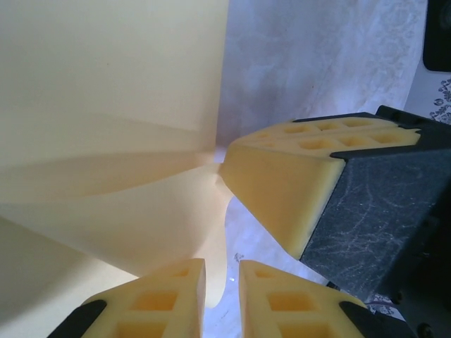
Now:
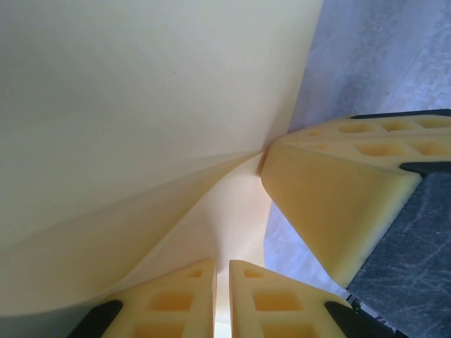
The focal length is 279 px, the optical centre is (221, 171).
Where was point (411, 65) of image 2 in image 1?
[333, 63]
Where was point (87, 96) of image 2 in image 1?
[32, 75]
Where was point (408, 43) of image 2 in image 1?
[324, 44]
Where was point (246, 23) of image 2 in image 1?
[158, 26]
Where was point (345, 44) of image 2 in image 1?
[257, 43]
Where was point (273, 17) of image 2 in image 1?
[181, 21]
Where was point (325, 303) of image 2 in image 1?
on the gripper
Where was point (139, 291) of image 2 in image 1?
on the gripper
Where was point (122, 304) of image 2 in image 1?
on the gripper
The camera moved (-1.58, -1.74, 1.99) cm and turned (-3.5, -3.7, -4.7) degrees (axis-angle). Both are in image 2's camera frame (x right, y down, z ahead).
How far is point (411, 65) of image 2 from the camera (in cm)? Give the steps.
In image 1: (333, 63)
Lens distortion: small
Corrected for the turn = (333, 63) rotated by (3.5, 3.7, 4.7) degrees = (368, 50)
Disparity in x = 368 − 411 = -43 px
Pixels from centre = 368 − 221 = 147 px
Depth = (focal length × move right − pixels from centre × move ahead) ÷ disparity = (279 × (-1.58) − 147 × 1.99) ÷ (-43) = (-440.82 − 292.53) ÷ (-43) = -733.35 ÷ (-43) = 17.1 cm
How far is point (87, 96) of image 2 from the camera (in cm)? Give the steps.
In image 1: (32, 75)
Lens distortion: small
Corrected for the turn = (32, 75) rotated by (3.5, 3.7, 4.7) degrees = (62, 45)
Disparity in y = 45 − 96 = -51 px
Pixels from centre = 45 − 171 = -126 px
Depth = (focal length × move down − pixels from centre × move ahead) ÷ disparity = (279 × (-1.74) − (-126) × 1.99) ÷ (-51) = (-485.46 − (-250.74)) ÷ (-51) = -234.72 ÷ (-51) = 4.6 cm
